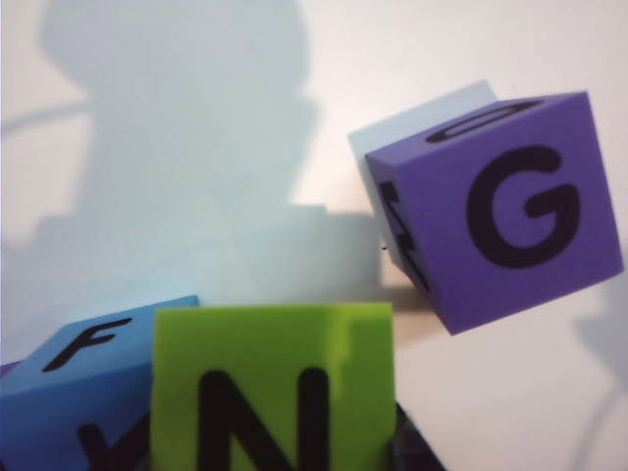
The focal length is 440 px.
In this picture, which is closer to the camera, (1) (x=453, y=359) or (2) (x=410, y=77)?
(2) (x=410, y=77)

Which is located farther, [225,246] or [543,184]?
[225,246]

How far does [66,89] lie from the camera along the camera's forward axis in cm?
15.0

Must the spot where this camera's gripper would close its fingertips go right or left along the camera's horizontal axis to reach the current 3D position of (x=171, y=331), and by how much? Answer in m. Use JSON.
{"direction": "left", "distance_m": 0.023}

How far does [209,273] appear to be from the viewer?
0.551 feet

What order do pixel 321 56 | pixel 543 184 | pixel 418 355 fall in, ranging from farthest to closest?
1. pixel 418 355
2. pixel 321 56
3. pixel 543 184

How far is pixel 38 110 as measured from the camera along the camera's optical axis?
5.96 inches

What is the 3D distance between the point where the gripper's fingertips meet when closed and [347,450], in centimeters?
1.6

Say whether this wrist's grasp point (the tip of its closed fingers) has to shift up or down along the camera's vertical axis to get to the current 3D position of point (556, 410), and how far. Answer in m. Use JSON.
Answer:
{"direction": "down", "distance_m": 0.036}

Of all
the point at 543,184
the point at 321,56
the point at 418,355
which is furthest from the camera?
the point at 418,355

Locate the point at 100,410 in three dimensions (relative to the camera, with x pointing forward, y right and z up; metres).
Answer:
(0.117, -0.058, -0.045)

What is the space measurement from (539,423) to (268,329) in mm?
153

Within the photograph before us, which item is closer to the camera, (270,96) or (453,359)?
(270,96)

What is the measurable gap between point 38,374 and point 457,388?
0.150m

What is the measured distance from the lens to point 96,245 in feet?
0.536

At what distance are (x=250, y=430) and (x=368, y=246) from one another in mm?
90

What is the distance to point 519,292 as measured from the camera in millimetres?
121

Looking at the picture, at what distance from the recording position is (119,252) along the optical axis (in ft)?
0.539

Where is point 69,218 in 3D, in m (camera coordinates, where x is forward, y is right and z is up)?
(0.161, -0.091, 0.007)

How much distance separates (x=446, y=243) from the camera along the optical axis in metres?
0.117

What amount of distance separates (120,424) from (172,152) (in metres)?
0.088

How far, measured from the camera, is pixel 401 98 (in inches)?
6.14

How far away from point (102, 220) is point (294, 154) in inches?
2.88

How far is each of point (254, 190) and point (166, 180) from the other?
3.1cm

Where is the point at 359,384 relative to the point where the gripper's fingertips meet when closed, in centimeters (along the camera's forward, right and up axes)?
(0.1, 1.7, 0.6)

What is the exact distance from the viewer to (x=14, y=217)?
16.0cm

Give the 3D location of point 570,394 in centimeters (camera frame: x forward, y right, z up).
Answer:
(18.8, 10.4, -6.6)
